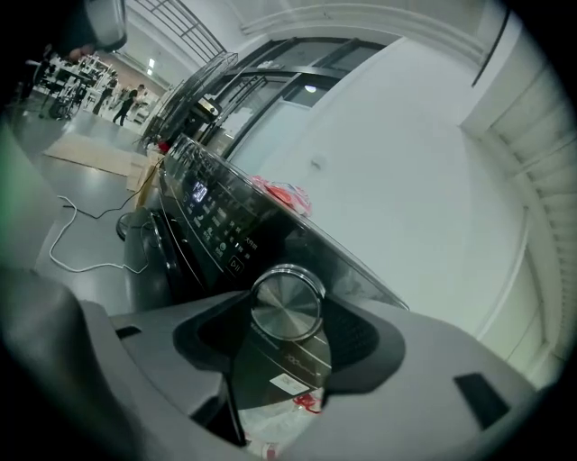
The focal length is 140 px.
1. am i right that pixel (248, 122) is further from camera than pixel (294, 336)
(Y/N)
Y
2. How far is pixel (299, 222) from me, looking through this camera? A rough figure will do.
Around 123 millimetres
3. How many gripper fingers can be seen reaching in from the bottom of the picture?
Two gripper fingers can be seen.
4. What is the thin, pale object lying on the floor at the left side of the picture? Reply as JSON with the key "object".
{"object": "white cable"}
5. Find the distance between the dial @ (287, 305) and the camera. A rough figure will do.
Around 95 millimetres
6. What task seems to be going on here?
The gripper seems to be grasping or turning the round knob on an appliance's control panel.
